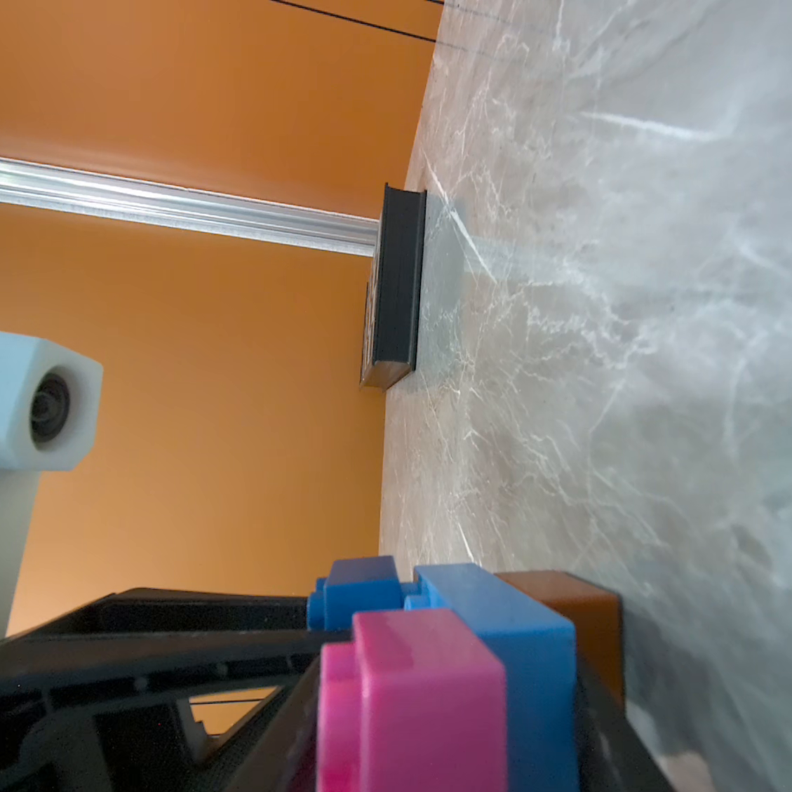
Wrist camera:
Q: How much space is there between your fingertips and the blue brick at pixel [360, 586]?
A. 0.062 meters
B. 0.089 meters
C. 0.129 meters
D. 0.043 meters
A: D.
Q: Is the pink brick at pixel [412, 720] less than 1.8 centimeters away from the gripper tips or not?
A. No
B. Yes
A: A.
